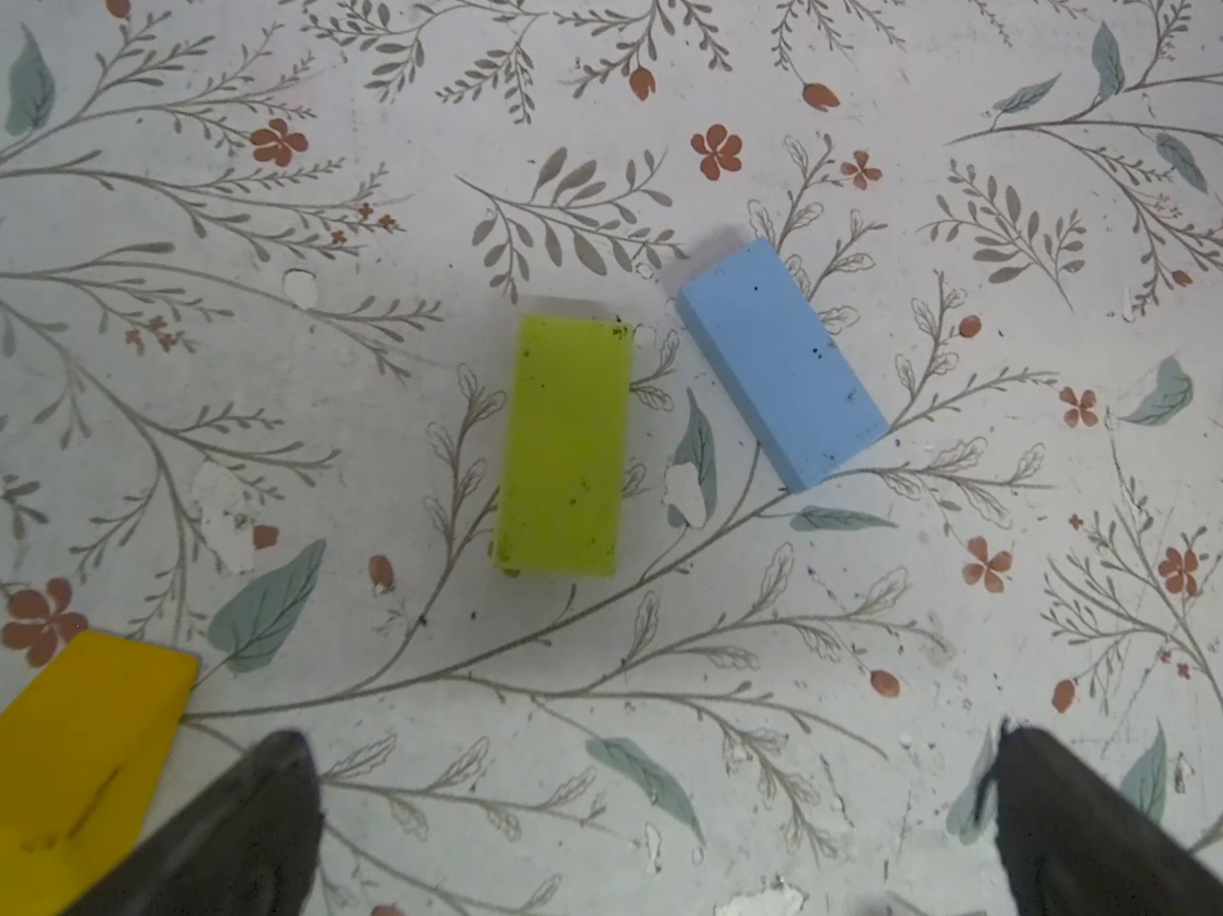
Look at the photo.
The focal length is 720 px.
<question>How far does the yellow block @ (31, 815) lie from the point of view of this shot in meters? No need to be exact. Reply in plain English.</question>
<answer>Estimated at 0.14 meters.</answer>
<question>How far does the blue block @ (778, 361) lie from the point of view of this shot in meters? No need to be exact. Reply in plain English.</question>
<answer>Estimated at 0.19 meters.</answer>
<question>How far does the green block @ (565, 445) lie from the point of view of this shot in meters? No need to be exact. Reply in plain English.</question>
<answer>Estimated at 0.18 meters.</answer>
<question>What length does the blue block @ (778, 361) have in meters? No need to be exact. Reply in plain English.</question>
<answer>Looks like 0.06 meters.</answer>
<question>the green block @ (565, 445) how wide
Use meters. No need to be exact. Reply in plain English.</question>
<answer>It's about 0.03 meters across.</answer>
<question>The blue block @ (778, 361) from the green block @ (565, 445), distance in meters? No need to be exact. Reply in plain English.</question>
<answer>My estimate is 0.06 meters.</answer>
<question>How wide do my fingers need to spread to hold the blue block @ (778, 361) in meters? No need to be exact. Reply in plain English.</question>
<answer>Looks like 0.03 meters.</answer>
